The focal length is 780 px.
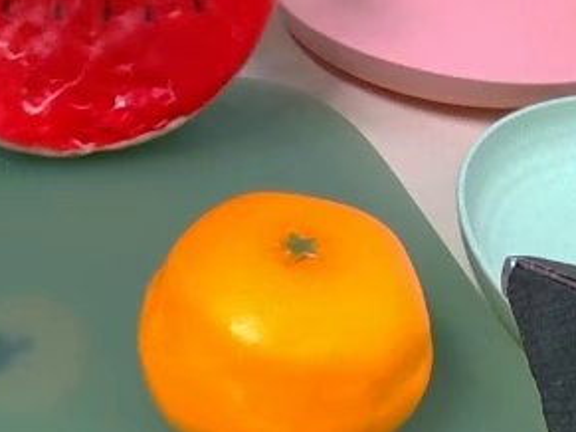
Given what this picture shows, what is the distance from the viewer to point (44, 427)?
19.4 centimetres

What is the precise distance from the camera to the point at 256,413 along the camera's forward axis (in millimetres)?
175

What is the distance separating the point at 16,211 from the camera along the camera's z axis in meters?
0.265

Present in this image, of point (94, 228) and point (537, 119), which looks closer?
point (94, 228)

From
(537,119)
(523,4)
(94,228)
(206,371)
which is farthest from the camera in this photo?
(523,4)

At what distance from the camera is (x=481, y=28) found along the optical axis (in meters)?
0.428

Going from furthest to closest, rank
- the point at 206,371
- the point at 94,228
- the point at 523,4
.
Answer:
1. the point at 523,4
2. the point at 94,228
3. the point at 206,371

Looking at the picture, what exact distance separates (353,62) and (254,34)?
8.0cm

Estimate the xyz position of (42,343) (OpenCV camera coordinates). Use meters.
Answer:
(-0.070, 0.037, 0.217)

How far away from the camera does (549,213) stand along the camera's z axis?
30.2 centimetres

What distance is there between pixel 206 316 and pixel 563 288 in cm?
9.9

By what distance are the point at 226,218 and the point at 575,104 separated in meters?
0.201

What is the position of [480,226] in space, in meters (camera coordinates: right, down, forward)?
(0.065, 0.004, 0.284)

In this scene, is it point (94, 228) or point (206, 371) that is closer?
point (206, 371)

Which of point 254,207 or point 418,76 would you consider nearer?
point 254,207

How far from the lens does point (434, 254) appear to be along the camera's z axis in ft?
0.897

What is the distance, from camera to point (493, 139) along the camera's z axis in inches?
12.30

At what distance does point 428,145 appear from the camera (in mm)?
335

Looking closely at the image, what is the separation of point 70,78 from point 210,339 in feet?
0.448

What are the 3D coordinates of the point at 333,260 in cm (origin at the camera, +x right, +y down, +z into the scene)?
(1.0, 1.0, 18.5)

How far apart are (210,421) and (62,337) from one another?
0.208 ft

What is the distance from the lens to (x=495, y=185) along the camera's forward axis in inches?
12.09

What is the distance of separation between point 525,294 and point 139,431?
4.99 inches
